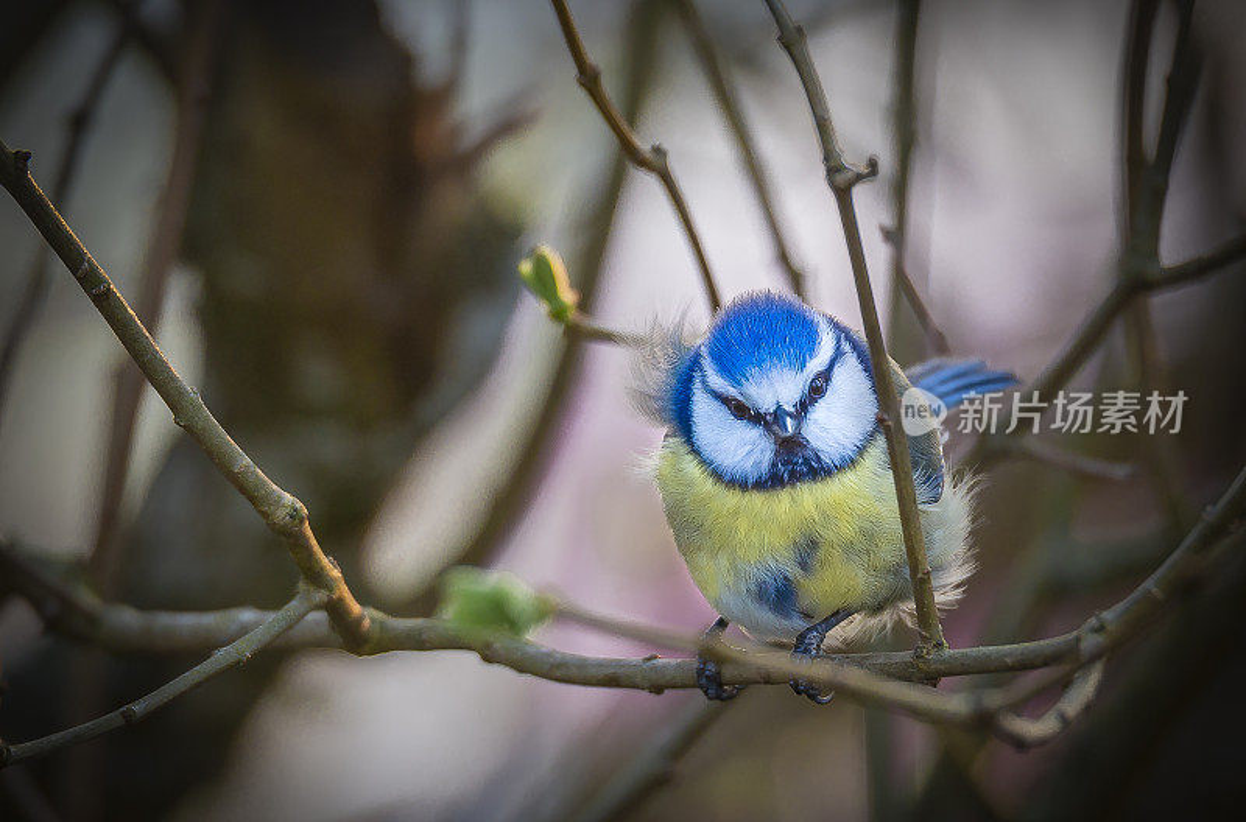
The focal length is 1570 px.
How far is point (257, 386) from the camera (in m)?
0.36
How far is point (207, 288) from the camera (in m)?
0.36
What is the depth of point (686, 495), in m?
0.30
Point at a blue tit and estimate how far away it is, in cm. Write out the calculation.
Location: (798, 477)
Endpoints: (726, 309), (866, 626)
Size in the image = √((866 - 726)² + (626 - 309)²) = 347 px
Physical size ≈ 6.4 cm
Depth = focal length · physical size / size in the image = 1570 · 6.4 / 347 = 29.0 cm
